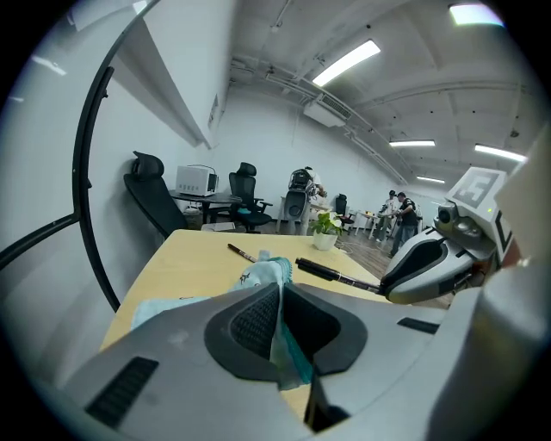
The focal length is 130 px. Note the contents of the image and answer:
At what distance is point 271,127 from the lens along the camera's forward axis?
2631mm

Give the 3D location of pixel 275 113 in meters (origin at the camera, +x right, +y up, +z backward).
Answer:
(-0.044, 2.479, -2.542)

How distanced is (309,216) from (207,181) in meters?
1.478

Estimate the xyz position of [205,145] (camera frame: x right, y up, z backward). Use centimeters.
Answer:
(-131.2, 133.2, -199.8)

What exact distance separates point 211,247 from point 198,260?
0.217ft

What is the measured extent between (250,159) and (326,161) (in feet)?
6.882

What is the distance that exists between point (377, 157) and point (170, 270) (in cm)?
544.3

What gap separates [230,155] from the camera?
2.531m

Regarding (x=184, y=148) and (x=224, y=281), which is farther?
(x=184, y=148)

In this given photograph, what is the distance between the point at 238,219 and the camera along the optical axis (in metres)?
1.771

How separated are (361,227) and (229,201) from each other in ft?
16.057

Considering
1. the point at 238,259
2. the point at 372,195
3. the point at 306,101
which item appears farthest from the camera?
the point at 372,195

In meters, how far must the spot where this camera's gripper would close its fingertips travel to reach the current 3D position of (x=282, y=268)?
0.019

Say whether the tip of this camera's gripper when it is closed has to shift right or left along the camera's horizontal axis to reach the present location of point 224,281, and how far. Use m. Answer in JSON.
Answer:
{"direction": "left", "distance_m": 0.116}

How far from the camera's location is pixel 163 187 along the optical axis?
755mm

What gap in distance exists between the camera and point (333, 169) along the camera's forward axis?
11.411ft

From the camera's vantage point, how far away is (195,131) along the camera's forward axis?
1.306 m

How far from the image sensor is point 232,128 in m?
2.370

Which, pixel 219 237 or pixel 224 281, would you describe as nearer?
pixel 224 281

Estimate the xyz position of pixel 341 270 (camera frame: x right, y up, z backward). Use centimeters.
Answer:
(18.8, -15.3, -34.9)

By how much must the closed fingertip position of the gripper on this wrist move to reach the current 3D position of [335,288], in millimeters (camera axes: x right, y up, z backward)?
(127, -110, -160)

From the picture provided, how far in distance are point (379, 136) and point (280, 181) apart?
149.59 inches

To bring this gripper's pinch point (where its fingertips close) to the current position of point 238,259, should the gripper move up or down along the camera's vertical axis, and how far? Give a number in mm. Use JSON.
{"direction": "down", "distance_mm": 50}

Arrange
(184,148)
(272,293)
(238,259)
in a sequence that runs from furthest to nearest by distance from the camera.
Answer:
(184,148)
(238,259)
(272,293)

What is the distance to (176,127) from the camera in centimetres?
91.3

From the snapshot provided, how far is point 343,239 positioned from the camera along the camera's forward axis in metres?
3.152

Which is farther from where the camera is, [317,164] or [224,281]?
[317,164]
